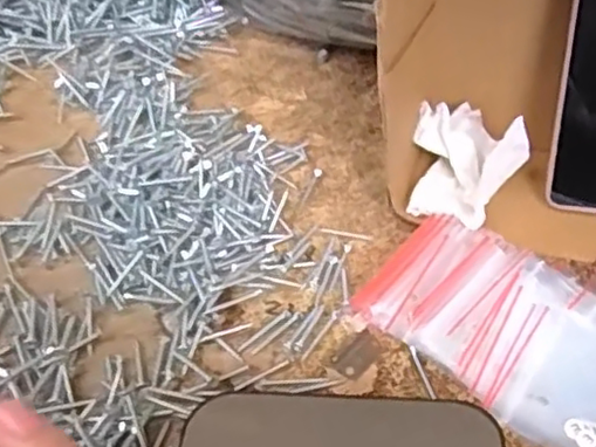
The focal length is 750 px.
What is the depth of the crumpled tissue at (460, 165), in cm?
44.6
